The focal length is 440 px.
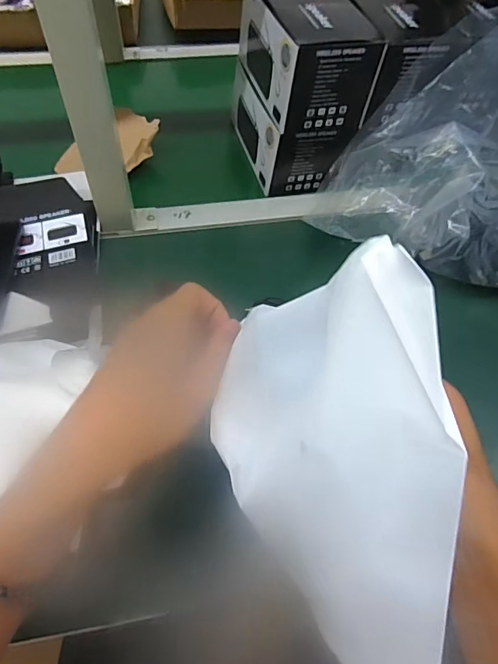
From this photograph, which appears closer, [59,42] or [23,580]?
[23,580]

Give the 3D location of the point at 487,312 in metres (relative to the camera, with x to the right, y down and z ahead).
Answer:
(0.280, -0.024, 0.532)

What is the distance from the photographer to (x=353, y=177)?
20.64 inches

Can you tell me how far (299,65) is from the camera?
0.457 metres

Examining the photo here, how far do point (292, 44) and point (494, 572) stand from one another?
1.586 ft

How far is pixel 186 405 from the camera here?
0.946 ft

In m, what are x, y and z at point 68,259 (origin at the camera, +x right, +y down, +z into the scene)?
(-0.192, -0.077, 0.461)

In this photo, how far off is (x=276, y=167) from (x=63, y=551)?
489 millimetres

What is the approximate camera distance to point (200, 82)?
0.974 meters

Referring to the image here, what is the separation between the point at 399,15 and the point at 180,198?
0.378 m

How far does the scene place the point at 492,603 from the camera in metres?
0.273

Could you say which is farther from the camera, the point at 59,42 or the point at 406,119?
the point at 406,119

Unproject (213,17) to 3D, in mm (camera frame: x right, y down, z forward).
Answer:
(-68, -608, 818)

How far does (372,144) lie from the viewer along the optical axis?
43.4cm

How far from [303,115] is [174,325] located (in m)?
0.354

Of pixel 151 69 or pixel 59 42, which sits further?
pixel 151 69

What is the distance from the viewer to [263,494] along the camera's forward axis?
211 mm

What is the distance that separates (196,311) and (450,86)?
332mm

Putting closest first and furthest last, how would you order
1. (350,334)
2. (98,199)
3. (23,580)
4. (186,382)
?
(350,334), (23,580), (186,382), (98,199)

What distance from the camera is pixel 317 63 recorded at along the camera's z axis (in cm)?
46.1

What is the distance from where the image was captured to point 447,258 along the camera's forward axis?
0.496 meters

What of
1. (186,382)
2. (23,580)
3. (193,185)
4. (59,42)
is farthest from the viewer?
(193,185)
